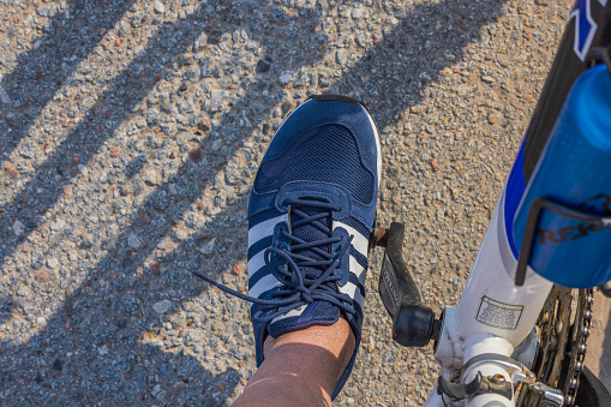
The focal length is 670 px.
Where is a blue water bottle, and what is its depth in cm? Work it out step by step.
Pixel: (574, 189)
Edge pixels: (562, 285), (591, 69)
Size in pixels = √((591 − 562)² + (285 − 69)²) = 218 px
Actual size ≈ 14.5 cm
Depth = focal length × actual size / size in pixels = 670 × 14.5 / 218 = 44.6 cm
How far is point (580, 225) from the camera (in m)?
0.452
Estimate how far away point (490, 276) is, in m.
0.548
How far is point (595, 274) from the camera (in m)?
0.472
